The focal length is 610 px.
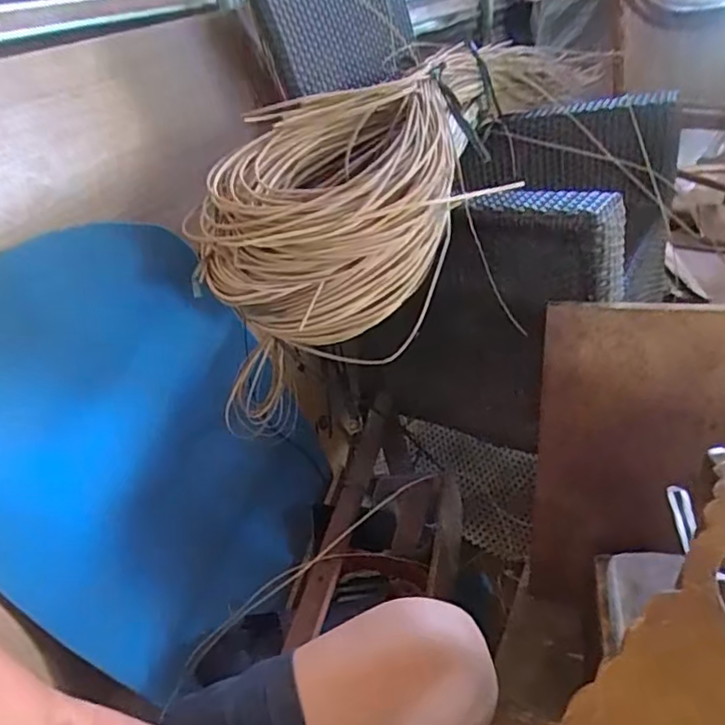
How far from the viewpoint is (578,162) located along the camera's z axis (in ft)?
3.657

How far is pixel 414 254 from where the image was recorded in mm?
681

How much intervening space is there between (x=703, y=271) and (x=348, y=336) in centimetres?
137.7

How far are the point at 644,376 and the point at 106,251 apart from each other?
713mm

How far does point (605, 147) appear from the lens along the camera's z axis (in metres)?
1.123

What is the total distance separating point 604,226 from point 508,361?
354 millimetres

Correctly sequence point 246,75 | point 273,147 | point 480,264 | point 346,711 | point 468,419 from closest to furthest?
1. point 346,711
2. point 273,147
3. point 480,264
4. point 246,75
5. point 468,419

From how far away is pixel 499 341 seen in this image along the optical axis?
3.276 feet

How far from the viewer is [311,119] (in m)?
0.682

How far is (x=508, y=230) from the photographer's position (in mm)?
802

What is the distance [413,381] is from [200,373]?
1.244 feet

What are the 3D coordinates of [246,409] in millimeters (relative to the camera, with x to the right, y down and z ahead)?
(-165, 67, 861)

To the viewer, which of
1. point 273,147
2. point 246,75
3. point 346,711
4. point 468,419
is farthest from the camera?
point 468,419

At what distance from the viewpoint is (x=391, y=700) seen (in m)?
0.435

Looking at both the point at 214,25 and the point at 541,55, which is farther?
the point at 541,55

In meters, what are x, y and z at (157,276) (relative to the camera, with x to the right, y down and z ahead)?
(-0.285, -0.118, 0.840)

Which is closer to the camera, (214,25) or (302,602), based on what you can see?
(302,602)

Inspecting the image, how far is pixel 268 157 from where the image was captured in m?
0.716

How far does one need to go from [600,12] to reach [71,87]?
1.724m

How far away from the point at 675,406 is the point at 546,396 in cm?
15.9

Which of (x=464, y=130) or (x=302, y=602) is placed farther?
(x=464, y=130)

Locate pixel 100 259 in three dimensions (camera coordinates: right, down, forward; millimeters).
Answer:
(-344, -134, 792)

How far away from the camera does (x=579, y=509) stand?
0.901 metres
